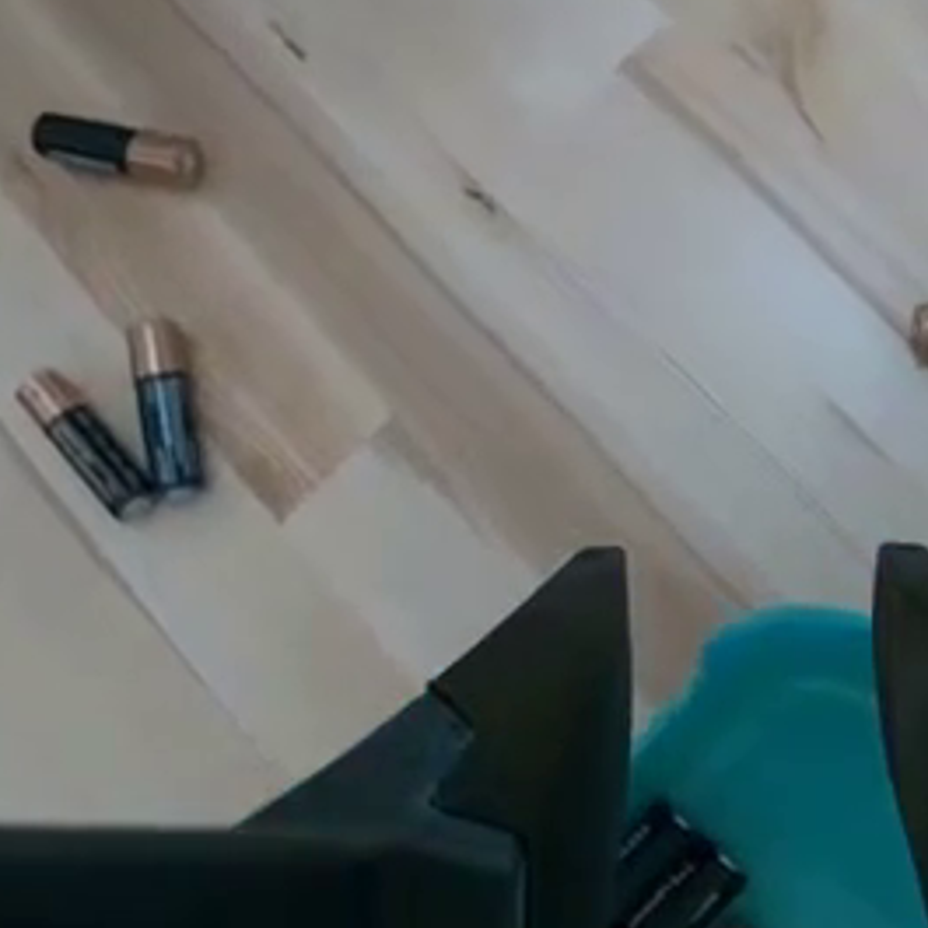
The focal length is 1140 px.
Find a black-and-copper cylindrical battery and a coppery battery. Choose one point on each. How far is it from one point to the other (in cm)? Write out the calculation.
Black-and-copper cylindrical battery: pixel (54, 400), depth ≈ 31.9 cm
Coppery battery: pixel (96, 148), depth ≈ 32.7 cm
Difference in the image plane ≈ 7.3 cm
Depth difference = 32.7 - 31.9 = 0.8 cm
Total distance = √(difference in the image plane² + depth difference²) = √(7.3² + 0.8²) = 7.3 cm
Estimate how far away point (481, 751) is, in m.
0.067
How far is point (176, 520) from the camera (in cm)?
31.8
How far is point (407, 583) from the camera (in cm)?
30.6
